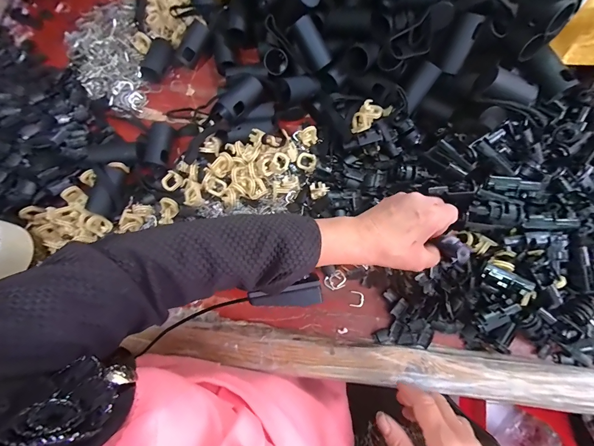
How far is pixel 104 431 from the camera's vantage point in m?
0.133

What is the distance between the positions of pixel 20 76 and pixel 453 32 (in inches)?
23.54

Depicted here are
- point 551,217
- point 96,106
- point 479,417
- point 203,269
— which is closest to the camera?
point 203,269

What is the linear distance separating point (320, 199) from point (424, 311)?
186mm

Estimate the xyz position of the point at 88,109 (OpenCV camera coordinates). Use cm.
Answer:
(-30.0, -16.3, 40.6)

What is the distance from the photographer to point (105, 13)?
1.455ft

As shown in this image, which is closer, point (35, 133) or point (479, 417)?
point (35, 133)

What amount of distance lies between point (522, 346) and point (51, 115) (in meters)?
0.669

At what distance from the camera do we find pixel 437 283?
1.111 feet

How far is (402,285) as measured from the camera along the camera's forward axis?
34.5cm

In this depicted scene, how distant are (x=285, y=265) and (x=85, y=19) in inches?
21.21

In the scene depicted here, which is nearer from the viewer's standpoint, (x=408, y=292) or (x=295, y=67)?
(x=408, y=292)

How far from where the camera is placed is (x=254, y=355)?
32.0cm

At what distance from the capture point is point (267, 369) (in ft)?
1.044

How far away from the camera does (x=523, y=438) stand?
0.887 meters

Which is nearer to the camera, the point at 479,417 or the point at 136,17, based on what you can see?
the point at 136,17

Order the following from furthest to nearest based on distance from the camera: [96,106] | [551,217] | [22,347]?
[96,106], [551,217], [22,347]

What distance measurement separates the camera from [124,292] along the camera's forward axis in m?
0.183

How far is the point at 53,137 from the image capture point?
374mm

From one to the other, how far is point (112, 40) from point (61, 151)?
19.1cm

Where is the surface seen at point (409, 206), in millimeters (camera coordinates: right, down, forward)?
(105, -15, 263)

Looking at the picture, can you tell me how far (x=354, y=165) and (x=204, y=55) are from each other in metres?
0.284

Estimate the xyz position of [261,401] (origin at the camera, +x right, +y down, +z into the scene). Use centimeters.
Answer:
(-3.4, 17.4, 27.6)
